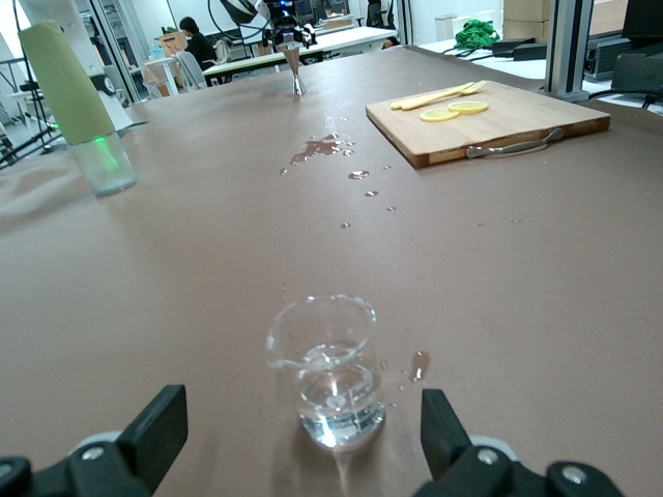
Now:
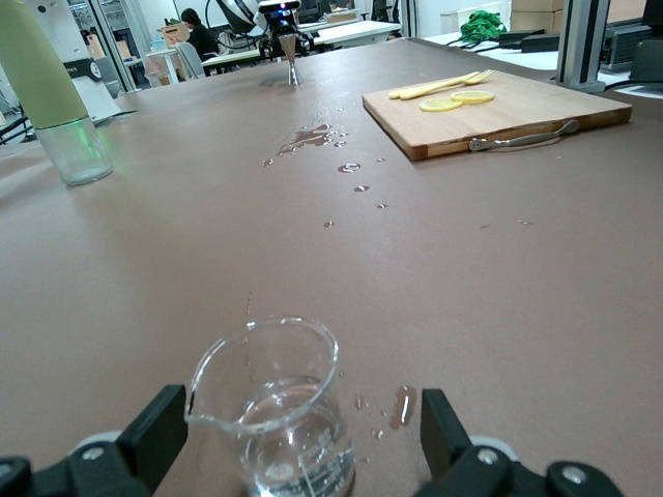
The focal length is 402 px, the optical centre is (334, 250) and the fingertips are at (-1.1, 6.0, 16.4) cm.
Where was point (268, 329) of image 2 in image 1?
[322, 304]
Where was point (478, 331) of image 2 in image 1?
[477, 309]
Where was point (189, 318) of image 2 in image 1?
[232, 306]
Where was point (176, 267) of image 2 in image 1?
[213, 265]
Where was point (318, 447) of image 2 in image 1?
[363, 384]
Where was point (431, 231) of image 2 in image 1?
[435, 229]
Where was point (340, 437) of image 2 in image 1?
[372, 387]
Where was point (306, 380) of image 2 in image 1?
[348, 344]
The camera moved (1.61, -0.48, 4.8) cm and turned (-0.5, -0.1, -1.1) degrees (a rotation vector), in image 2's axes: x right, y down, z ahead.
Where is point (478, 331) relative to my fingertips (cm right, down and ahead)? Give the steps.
Same point in image 1: (477, 309)
Lens distortion: small
With the camera's turn undone = (477, 309) rotated by (0.5, 0.1, 1.1) degrees = (476, 308)
Shift in y = 308 - 331 = -23 px
Pixels from centre = 308 - 250 = 58 px
Depth = (focal length * move down - pixels from centre * move ahead) / shift = (402 * (-0.48) - 58 * 4.8) / (-23) = (-192.96 - 278.4) / (-23) = -471.36 / (-23) = 20.5 cm
Right of the camera = (x - centre x) * depth / focal length = (478 - 334) * 20.5 / 402 = 7.3 cm
Down from the camera = (y - centre y) * depth / focal length = (331 - 250) * 20.5 / 402 = 4.1 cm
Offset = (right, down, depth) - fingertips = (7.3, 4.1, 20.5) - (-1.1, 6.0, 16.4) = (8.4, -1.9, 4.1) cm
Is that point where the fingertips would close? no
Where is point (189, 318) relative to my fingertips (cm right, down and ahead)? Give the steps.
Same point in image 1: (232, 306)
Lens distortion: small
With the camera's turn undone = (232, 306) rotated by (0.5, 0.1, 1.1) degrees = (232, 300)
Shift in x = 232 - 189 = 43 px
Pixels from centre = 232 - 334 = -102 px
Depth = (focal length * move right - pixels from centre * move ahead) / shift = (402 * 1.61 - (-102) * 4.8) / 43 = (647.22 - (-489.6)) / 43 = 1136.82 / 43 = 26.4 cm
Right of the camera = (x - centre x) * depth / focal length = (189 - 334) * 26.4 / 402 = -9.5 cm
Down from the camera = (y - centre y) * depth / focal length = (318 - 250) * 26.4 / 402 = 4.5 cm
Offset = (right, down, depth) - fingertips = (-9.5, 4.5, 26.4) - (-1.1, 6.0, 16.4) = (-8.4, -1.5, 10.0) cm
Is that point where the fingertips would close? no
